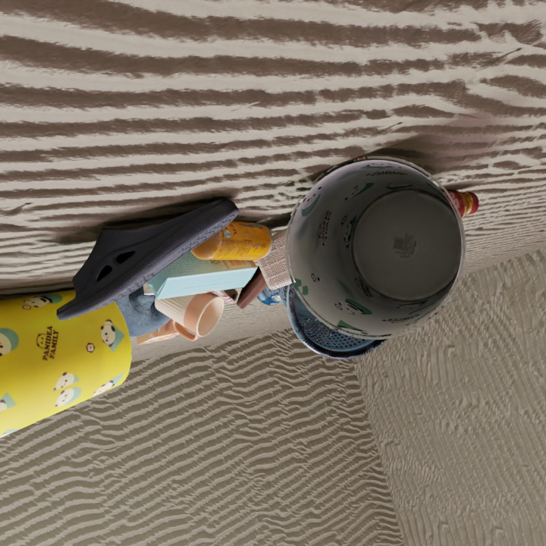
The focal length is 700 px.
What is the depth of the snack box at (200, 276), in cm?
105.8
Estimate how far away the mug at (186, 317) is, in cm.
132.0
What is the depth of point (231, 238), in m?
0.99
